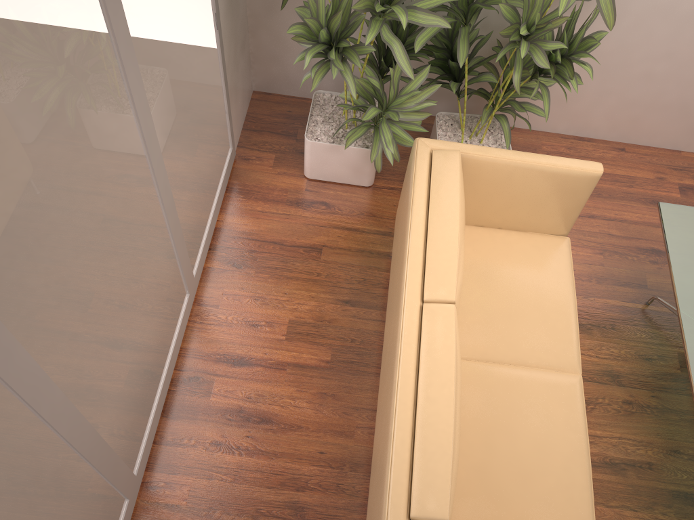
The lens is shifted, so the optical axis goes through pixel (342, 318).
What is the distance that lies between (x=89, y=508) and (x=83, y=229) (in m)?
0.99

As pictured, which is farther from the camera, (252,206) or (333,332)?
(252,206)

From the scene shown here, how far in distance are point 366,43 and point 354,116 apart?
3.17 feet

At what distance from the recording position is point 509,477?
92.5 inches

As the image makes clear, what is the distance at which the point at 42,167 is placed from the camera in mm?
1467

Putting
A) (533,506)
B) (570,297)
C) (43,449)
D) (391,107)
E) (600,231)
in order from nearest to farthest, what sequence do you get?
(43,449), (533,506), (570,297), (391,107), (600,231)

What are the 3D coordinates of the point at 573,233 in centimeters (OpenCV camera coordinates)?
(136, -50, 353)

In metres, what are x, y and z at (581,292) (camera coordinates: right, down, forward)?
(1.32, -0.14, 3.32)

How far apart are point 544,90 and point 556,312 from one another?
112 cm

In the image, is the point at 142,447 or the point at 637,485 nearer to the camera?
the point at 142,447

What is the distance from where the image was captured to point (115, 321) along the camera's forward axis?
6.84ft

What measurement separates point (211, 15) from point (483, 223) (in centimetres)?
160

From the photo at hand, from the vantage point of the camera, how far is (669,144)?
12.8ft

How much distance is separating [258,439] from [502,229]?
1575mm

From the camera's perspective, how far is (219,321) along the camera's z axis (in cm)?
307

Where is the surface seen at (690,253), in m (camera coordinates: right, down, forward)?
(1.62, -0.30, 2.79)

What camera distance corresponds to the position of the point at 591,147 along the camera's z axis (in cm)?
389

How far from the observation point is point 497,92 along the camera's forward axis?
3192 mm

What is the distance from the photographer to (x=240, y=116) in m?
3.65

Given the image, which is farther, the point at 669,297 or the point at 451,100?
the point at 451,100

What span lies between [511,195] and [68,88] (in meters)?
1.98

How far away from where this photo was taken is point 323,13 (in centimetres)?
259

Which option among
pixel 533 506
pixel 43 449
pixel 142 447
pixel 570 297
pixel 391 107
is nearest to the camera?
pixel 43 449
